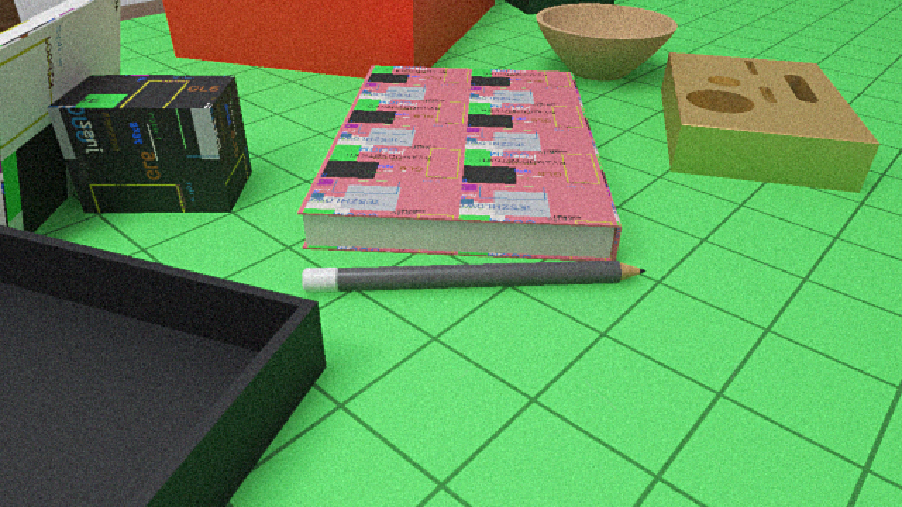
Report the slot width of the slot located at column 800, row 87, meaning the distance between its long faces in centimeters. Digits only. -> 1.2
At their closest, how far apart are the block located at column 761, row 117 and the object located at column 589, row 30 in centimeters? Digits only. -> 0.9
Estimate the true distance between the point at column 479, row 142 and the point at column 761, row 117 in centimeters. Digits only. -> 16.0
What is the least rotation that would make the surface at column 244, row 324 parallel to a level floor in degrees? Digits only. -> 90
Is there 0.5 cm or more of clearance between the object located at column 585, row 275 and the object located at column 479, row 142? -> Yep
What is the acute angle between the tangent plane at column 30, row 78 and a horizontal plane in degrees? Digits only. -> 75
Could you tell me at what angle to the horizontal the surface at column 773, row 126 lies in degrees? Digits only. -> 1
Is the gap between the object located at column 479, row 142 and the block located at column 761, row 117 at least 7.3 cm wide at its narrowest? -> Nope
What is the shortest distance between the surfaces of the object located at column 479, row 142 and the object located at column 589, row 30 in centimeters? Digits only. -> 2.4
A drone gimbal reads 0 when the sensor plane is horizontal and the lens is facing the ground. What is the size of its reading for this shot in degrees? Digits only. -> 56
